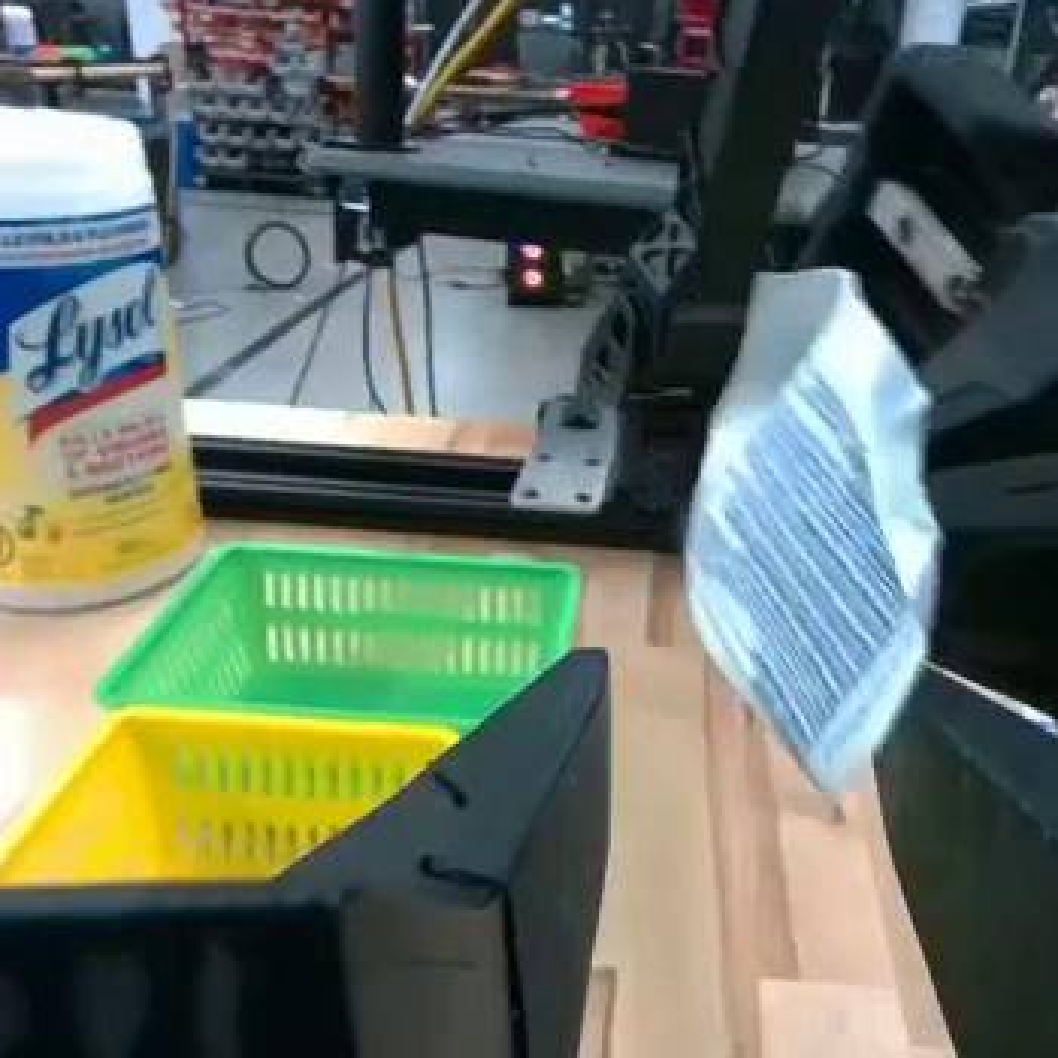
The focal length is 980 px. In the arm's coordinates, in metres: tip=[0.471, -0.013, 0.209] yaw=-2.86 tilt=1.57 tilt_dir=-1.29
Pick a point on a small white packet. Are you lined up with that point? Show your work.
Small white packet: pixel (811, 527)
Where the gripper would land if lowered straight down: (752, 693)
Offset right in the image ≈ 0.003 m
Offset up in the image ≈ -0.004 m
Image right, in the arm's axes = (cos(yaw), sin(yaw)) = (cos(-2.86), sin(-2.86)) = (-0.961, -0.278)
Image up, in the arm's axes = (-sin(yaw), cos(yaw)) = (0.278, -0.961)
Move = offset right × image right + offset up × image up = 0.003 × (-0.961, -0.278) + (-0.004) × (0.278, -0.961) = (-0.004, 0.003) m
Target = tip + move = (0.471, -0.013) + (-0.004, 0.003) = (0.467, -0.010) m
Length of the move = √((-0.004)² + 0.003²) = 0.005 m
Lined up (within 0.02 m)? 0.005 < 0.02, so yes
